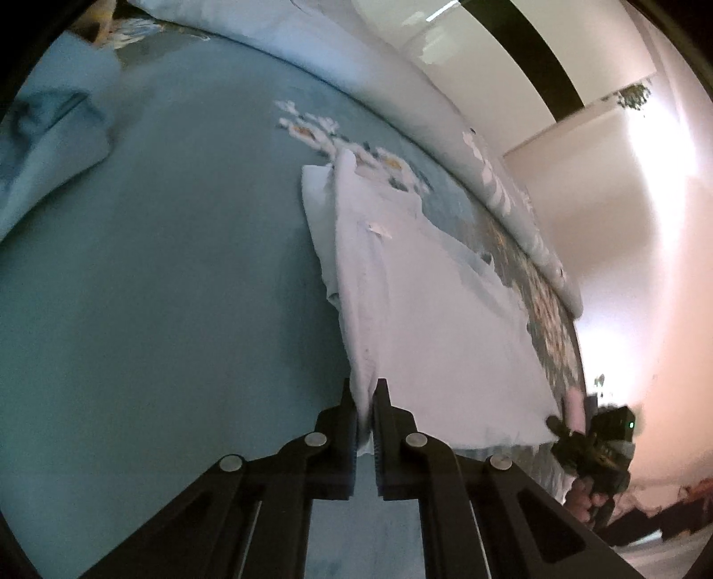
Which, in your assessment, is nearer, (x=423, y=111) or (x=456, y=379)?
(x=456, y=379)

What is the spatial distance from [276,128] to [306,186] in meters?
0.091

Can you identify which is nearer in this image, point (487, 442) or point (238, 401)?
point (238, 401)

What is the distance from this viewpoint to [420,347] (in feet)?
0.592

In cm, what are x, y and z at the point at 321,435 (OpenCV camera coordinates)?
(-1.1, 3.7, 7.6)

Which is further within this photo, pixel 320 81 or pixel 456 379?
pixel 320 81

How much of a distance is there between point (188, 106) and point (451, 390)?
1.082 feet

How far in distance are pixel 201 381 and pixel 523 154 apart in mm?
3857

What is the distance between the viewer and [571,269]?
1.835m

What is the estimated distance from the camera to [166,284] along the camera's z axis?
0.382 feet

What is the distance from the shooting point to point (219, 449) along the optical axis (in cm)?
10.7

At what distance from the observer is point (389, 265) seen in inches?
7.44

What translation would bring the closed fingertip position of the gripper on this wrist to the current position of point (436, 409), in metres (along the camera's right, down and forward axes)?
(0.053, 0.033, 0.044)

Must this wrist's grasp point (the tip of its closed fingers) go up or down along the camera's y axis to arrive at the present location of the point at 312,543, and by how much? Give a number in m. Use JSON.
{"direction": "down", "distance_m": 0.093}

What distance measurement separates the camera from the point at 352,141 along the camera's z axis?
0.940 feet

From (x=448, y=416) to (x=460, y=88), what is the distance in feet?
5.915

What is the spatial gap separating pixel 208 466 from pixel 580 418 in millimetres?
654

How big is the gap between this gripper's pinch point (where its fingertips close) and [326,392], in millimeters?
35

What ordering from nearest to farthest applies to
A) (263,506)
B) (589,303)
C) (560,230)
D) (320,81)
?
(263,506), (320,81), (589,303), (560,230)

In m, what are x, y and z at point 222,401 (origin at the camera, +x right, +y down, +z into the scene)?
(-0.067, 0.044, 0.117)

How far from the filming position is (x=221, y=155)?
164 millimetres

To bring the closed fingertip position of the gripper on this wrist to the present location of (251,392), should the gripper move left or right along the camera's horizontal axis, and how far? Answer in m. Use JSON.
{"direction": "left", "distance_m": 0.055}

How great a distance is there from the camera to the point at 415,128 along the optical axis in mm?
384

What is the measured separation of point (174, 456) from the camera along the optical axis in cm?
9.1

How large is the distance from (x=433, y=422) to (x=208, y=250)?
18.0 cm

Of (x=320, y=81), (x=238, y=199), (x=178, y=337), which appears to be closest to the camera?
(x=178, y=337)

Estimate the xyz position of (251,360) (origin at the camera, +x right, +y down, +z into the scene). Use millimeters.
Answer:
(-57, 25, 135)
